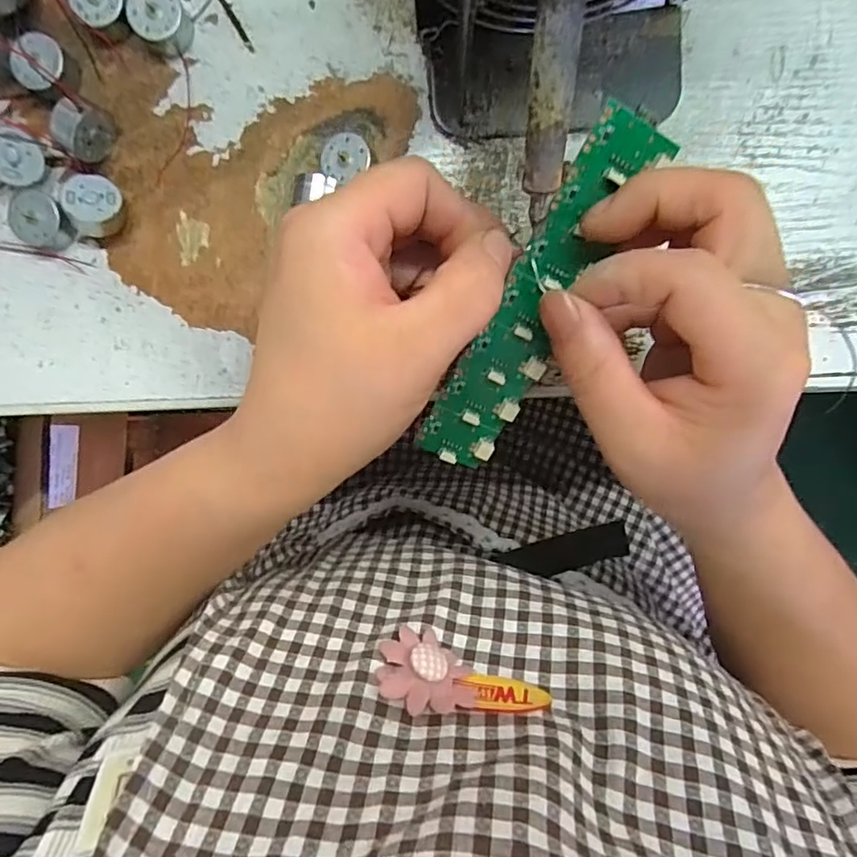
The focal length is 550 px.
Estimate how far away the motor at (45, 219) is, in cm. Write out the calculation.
Edges: (7, 222), (69, 222)
Physical size ≈ 2.8 cm
Apparent size = 69 - 7 = 62 px
Depth = focal length × physical size / apparent size = 550 × 2.8 / 62 = 24.8 cm
